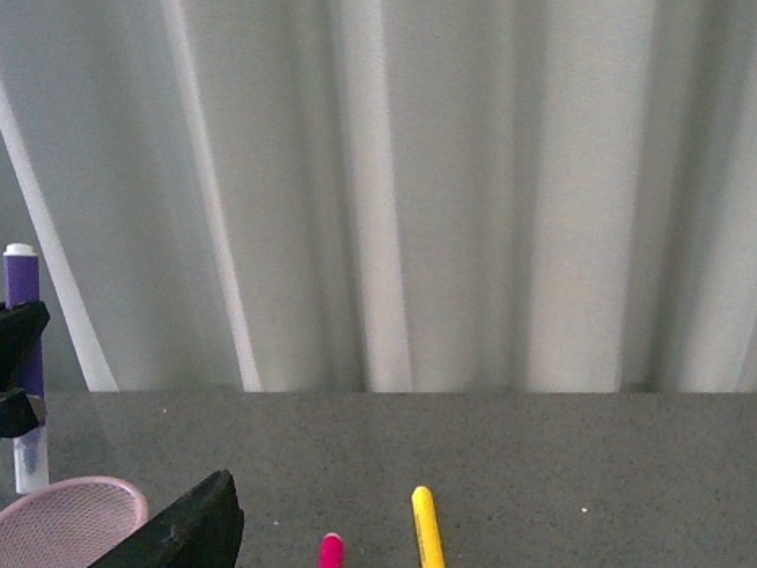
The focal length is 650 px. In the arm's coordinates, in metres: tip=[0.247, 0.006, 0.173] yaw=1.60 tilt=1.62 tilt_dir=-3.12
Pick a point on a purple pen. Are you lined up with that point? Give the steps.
Purple pen: pixel (20, 257)
Going straight down, the gripper lands: below the image
Error right in the image ≈ -0.238 m
Error up in the image ≈ 0.253 m
Image right, in the arm's axes = (cos(yaw), sin(yaw)) = (cos(1.60), sin(1.60)) = (-0.029, 1.000)
Image up, in the arm's axes = (-sin(yaw), cos(yaw)) = (-1.000, -0.029)
Move = error right × image right + error up × image up = -0.238 × (-0.029, 1.000) + 0.253 × (-1.000, -0.029) = (-0.246, -0.245) m
Target = tip + move = (0.247, 0.006) + (-0.246, -0.245) = (0.001, -0.239) m
Distance to move = √((-0.246)² + (-0.245)²) = 0.347 m
Lined up (within 0.02 m)? 0.347 ≥ 0.02, so no
